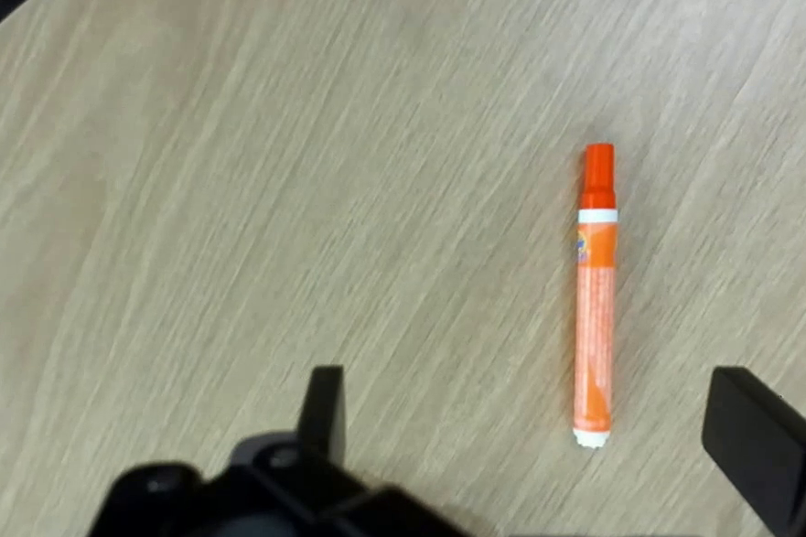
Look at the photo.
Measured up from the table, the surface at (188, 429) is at 0 millimeters.
